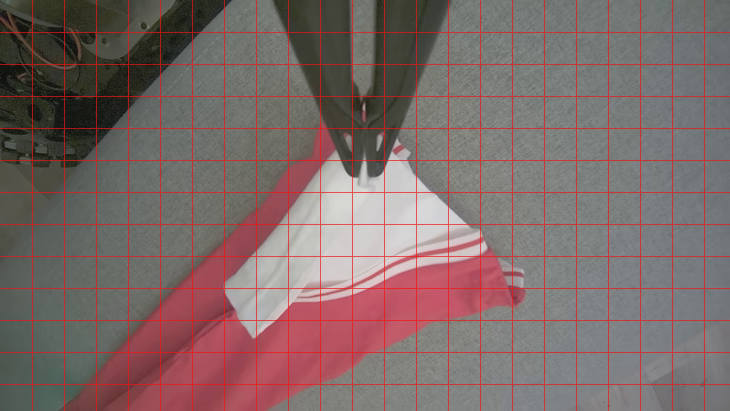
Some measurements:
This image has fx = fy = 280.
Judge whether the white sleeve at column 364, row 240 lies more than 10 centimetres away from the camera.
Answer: yes
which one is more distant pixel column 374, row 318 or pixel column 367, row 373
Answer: pixel column 367, row 373
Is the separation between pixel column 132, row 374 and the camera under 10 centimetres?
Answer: no
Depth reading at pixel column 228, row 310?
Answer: around 21 centimetres
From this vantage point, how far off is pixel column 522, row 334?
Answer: around 23 centimetres
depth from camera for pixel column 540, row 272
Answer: around 21 centimetres
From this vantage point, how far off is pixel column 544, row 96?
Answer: around 18 centimetres
